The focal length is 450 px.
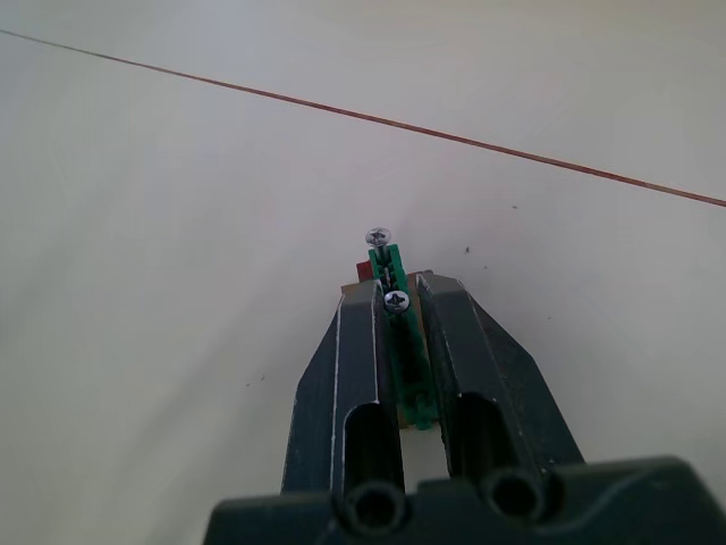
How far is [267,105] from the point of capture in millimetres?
195

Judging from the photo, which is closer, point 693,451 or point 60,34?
point 693,451

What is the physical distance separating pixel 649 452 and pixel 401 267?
2.74 inches

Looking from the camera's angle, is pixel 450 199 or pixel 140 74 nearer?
pixel 450 199

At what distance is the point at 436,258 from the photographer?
0.441 feet

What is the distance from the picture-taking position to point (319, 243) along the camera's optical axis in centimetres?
14.2

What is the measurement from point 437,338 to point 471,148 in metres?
0.112

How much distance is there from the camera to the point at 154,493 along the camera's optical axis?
0.333ft

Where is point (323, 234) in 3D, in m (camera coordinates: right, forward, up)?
(-0.013, 0.144, 0.011)

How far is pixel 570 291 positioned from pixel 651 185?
0.189 ft

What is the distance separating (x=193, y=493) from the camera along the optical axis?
0.331 ft

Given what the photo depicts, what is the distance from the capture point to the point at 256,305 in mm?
131

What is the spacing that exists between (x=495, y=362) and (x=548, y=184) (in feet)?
0.341

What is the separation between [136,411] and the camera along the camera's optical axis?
0.114m

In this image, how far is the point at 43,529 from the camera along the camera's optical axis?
0.323ft

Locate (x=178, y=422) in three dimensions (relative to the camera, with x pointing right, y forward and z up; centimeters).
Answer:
(-4.7, 11.1, -3.9)

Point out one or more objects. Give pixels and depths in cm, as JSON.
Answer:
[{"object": "green screw-holding strip", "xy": [399, 342], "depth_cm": 9.5}]

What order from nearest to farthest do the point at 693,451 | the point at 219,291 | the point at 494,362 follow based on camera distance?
the point at 494,362 → the point at 693,451 → the point at 219,291
